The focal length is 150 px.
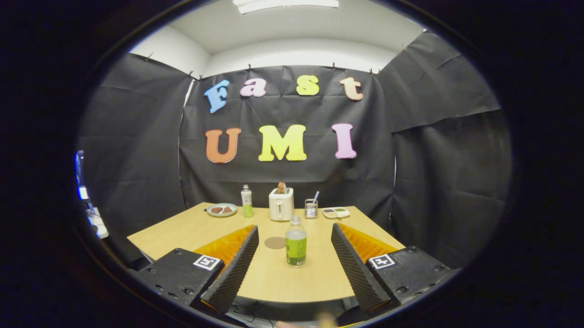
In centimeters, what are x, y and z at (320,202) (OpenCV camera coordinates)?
(16.8, 28.9, 99.8)

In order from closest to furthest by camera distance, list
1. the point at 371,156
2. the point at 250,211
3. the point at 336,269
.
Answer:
the point at 336,269 → the point at 250,211 → the point at 371,156

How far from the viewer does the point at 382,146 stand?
975mm

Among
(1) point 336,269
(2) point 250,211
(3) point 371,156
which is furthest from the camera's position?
(3) point 371,156

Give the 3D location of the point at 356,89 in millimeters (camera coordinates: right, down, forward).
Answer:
(513, -758, 1011)

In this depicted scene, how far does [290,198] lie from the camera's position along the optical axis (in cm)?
73.7

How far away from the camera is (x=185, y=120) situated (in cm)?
97.1

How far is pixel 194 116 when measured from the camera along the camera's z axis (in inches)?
39.30

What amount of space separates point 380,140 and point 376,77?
743 millimetres

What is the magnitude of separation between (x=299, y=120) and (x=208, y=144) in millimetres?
746

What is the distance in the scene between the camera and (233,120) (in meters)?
1.021

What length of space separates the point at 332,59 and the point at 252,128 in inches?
44.32

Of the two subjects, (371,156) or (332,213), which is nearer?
(332,213)

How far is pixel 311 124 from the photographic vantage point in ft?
3.391

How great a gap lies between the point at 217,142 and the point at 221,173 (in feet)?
0.899

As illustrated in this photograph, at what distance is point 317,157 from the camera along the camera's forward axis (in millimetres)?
1011

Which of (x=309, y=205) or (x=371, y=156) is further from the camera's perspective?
(x=371, y=156)

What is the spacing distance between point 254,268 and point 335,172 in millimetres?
845

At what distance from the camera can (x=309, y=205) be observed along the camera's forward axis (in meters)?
0.776

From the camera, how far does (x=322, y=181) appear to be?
1.000 meters

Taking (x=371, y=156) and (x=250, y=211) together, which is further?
(x=371, y=156)

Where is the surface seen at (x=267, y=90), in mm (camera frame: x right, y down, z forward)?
(-233, -715, 1031)

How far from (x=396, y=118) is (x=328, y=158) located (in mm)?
671
